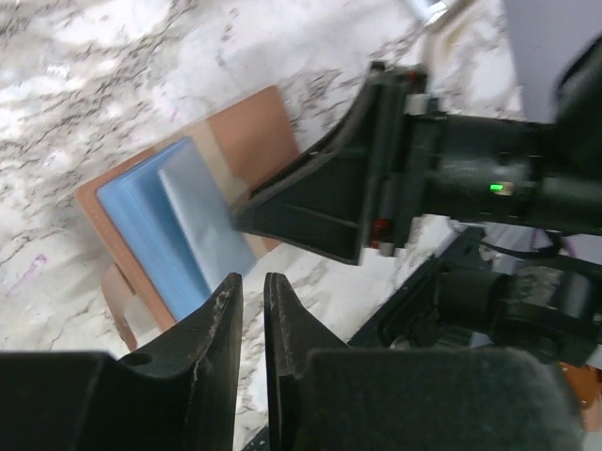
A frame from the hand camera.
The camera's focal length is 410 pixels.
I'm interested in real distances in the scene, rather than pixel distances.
**Question:** What is the direct line distance between the spot at 30,196 and the spot at 589,83? Tell me briefly.
**Answer:** 259 millimetres or so.

**Question:** Please report the distance between the lens and the spot at 20,155. Tell me briefly.
**Answer:** The spot at 20,155 sits about 197 millimetres away.

**Question:** Are the camera and the spot at 557,117 more than 80 millimetres apart?
**Answer:** Yes.

**Question:** Work out how much farther the spot at 589,83 lies from the camera than the spot at 362,407 does. Tell me briefly.
**Answer:** 137 millimetres behind.

**Question:** What's nearer the camera in this picture, the spot at 30,196 or the spot at 227,243? Tell me briefly.
**Answer:** The spot at 30,196 is nearer the lens.

**Question:** need distance the spot at 227,243 to the spot at 20,155
Tell me briefly.
**Answer:** Close to 123 millimetres.

